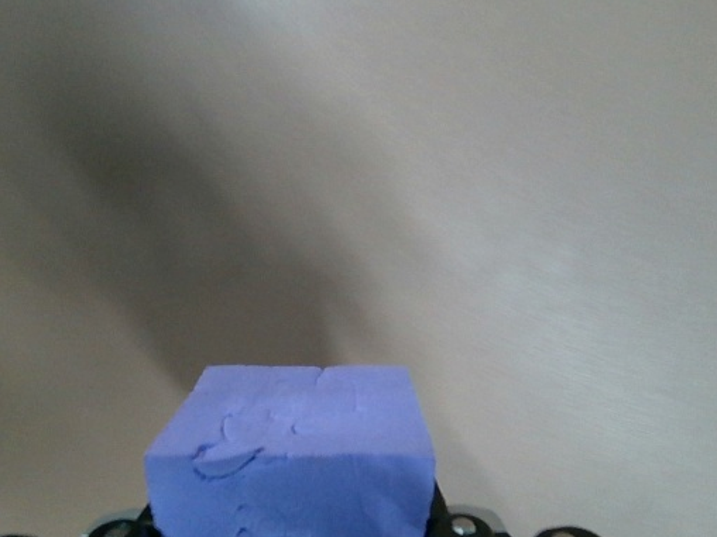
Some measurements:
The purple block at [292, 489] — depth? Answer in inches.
4.3 inches
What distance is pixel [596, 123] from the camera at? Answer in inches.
8.8 inches
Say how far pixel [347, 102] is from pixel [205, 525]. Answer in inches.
6.8 inches
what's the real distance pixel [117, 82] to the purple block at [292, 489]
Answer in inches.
7.8 inches
